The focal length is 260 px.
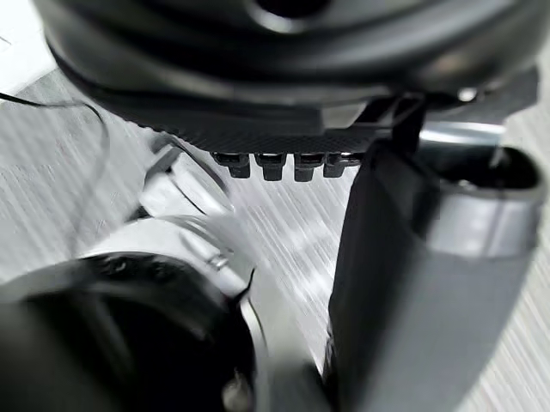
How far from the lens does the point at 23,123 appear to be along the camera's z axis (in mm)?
552

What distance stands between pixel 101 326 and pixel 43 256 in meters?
0.716

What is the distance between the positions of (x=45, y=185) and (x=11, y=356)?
2.185 ft

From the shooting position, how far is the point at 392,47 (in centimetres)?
3.8

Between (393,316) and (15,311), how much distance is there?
9.2cm

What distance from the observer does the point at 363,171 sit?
5.5 centimetres

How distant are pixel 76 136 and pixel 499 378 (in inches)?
47.44

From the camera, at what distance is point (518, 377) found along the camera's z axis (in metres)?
0.692

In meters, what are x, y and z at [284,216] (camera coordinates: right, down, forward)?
(-0.004, -0.005, 0.601)

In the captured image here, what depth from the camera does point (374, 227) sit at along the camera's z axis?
0.165 feet

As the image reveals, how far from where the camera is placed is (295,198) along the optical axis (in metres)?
0.597

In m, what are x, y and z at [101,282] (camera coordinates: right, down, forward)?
(-0.057, 0.020, 0.079)

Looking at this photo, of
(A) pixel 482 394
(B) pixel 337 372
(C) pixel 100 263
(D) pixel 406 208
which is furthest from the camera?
(A) pixel 482 394

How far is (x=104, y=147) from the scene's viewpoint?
55.8 centimetres

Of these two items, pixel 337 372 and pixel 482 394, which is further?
pixel 482 394

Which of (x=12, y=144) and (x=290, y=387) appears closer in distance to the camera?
(x=290, y=387)

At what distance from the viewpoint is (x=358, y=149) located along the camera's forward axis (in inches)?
2.50

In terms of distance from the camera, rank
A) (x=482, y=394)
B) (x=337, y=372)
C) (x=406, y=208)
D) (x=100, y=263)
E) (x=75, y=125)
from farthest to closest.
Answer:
(x=482, y=394) > (x=75, y=125) > (x=100, y=263) > (x=337, y=372) > (x=406, y=208)

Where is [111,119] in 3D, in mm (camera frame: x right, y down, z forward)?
(-378, -213, 554)

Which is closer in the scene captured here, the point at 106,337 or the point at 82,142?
the point at 106,337

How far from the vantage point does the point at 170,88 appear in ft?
0.151

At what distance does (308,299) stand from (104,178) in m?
0.533

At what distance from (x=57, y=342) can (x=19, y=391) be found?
3.3 centimetres
